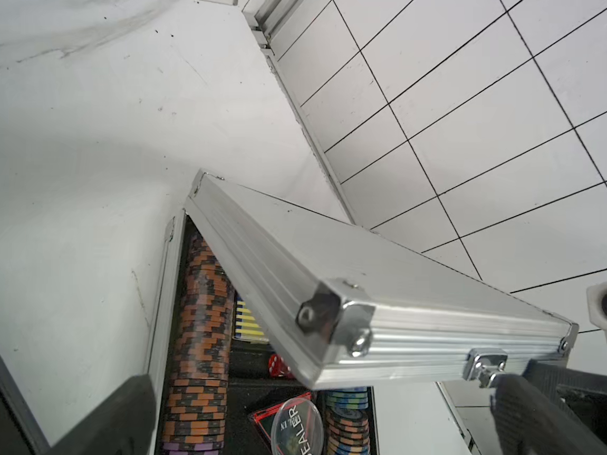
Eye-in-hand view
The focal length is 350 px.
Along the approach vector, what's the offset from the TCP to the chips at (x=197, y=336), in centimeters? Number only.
10.3
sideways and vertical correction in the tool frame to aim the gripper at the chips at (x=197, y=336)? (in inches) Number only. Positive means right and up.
[-2.9, -3.8]
